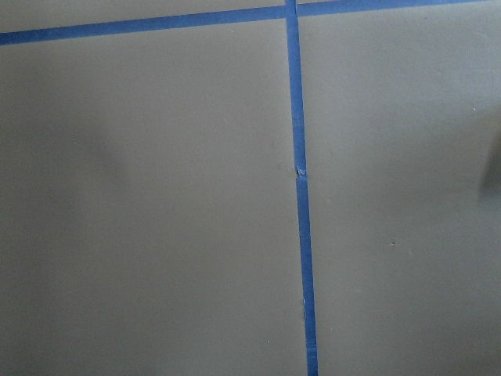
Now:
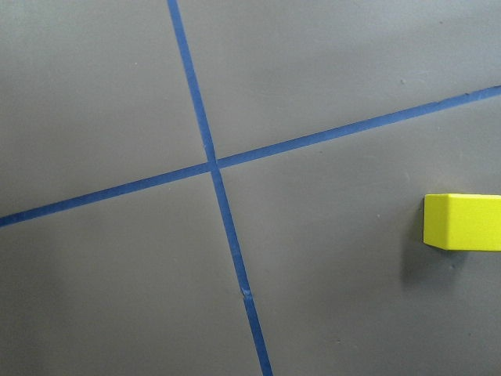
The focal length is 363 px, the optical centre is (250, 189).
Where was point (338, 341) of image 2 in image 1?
[392, 244]
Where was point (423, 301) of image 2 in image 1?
[497, 216]
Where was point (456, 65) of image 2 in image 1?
out of view
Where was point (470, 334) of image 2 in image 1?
out of view
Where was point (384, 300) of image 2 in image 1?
[455, 208]
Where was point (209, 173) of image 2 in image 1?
[284, 20]
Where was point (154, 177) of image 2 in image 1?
[216, 13]
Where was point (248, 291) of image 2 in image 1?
[303, 170]
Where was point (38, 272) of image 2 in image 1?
[60, 106]
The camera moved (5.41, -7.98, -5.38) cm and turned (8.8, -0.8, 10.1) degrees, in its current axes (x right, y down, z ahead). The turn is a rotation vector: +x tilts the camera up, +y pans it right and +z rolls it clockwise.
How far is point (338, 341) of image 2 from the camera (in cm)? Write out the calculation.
Same point in image 1: (392, 244)
Lens distortion: small
Without the rotation = (392, 244) rotated by (-8.8, 0.8, -10.1) degrees = (415, 275)
Shift in x = 415 - 338 = 77 px
Pixels from centre = 415 - 250 = 165 px
Depth = (focal length * move right - pixels from centre * move ahead) / shift = (363 * 5.41 - 165 * (-5.38)) / 77 = (1963.83 - (-887.7)) / 77 = 2851.53 / 77 = 37.0 cm
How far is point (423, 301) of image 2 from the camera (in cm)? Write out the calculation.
Same point in image 1: (497, 216)
Lens distortion: small
Without the rotation = (497, 216) rotated by (-8.8, 0.8, -10.1) degrees = (514, 228)
Shift in x = 514 - 423 = 91 px
Pixels from centre = 514 - 250 = 264 px
Depth = (focal length * move right - pixels from centre * move ahead) / shift = (363 * 5.41 - 264 * (-5.38)) / 91 = (1963.83 - (-1420.32)) / 91 = 3384.15 / 91 = 37.2 cm
